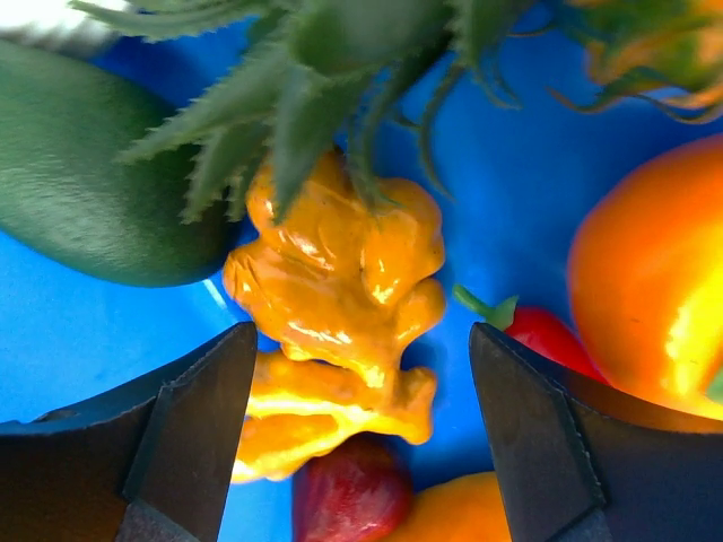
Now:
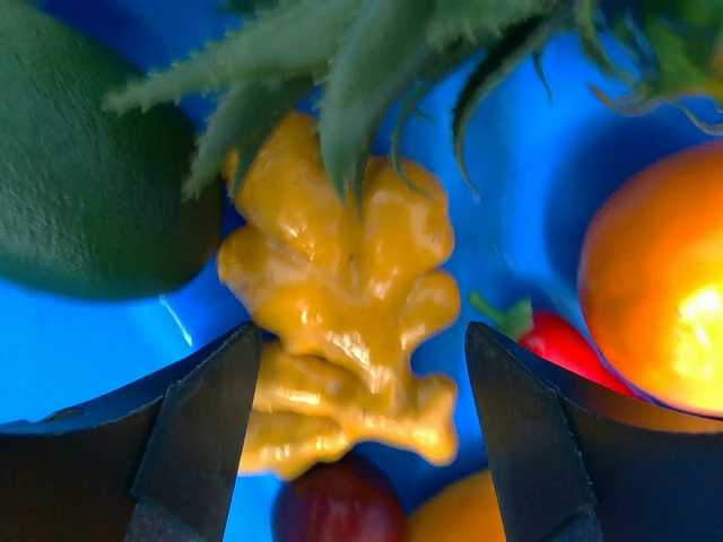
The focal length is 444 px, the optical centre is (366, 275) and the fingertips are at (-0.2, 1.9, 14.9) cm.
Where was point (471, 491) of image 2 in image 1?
[474, 489]
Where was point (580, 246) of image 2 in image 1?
[567, 248]
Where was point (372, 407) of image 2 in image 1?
[367, 400]
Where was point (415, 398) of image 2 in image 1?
[404, 389]
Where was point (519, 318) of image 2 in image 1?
[503, 314]
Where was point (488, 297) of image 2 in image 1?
[478, 293]
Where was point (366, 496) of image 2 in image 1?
[374, 472]
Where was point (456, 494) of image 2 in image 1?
[459, 489]
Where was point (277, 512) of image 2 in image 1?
[295, 491]
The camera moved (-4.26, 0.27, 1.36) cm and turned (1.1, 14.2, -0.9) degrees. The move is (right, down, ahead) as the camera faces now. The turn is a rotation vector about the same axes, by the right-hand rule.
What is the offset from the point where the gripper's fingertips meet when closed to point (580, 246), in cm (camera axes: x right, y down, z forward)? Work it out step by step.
In image 1: (567, 248)
Lens distortion: small
Without the rotation = (567, 248) rotated by (-1.1, -14.2, 0.9) degrees = (446, 260)
Shift in x = 446 − 580 = -134 px
Pixels from centre = 446 − 366 = 80 px
Depth = (focal length × move right − pixels from centre × move ahead) / shift = (444 × (-4.26) − 80 × 1.36) / (-134) = (-1891.44 − 108.8) / (-134) = -2000.24 / (-134) = 14.9 cm
Right of the camera = (x − centre x) × depth / focal length = (580 − 366) × 14.9 / 444 = 7.2 cm
Down from the camera = (y − centre y) × depth / focal length = (246 − 275) × 14.9 / 444 = -1.0 cm
Offset = (right, down, depth) − fingertips = (7.2, -1.0, 14.9) − (-0.2, 1.9, 14.9) = (7.4, -2.9, 0.0) cm
Between the fingers? no
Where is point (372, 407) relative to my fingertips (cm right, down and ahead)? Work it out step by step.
In image 1: (367, 400)
Lens distortion: small
Without the rotation = (367, 400) rotated by (-1.1, -14.2, 0.9) degrees = (252, 413)
Shift in x = 252 − 372 = -120 px
Pixels from centre = 252 − 366 = -114 px
Depth = (focal length × move right − pixels from centre × move ahead) / shift = (444 × (-4.26) − (-114) × 1.36) / (-120) = (-1891.44 − (-155.04)) / (-120) = -1736.4 / (-120) = 14.5 cm
Right of the camera = (x − centre x) × depth / focal length = (372 − 366) × 14.5 / 444 = 0.2 cm
Down from the camera = (y − centre y) × depth / focal length = (407 − 275) × 14.5 / 444 = 4.3 cm
Offset = (right, down, depth) − fingertips = (0.2, 4.3, 14.5) − (-0.2, 1.9, 14.9) = (0.4, 2.4, -0.4) cm
Between the fingers? maybe
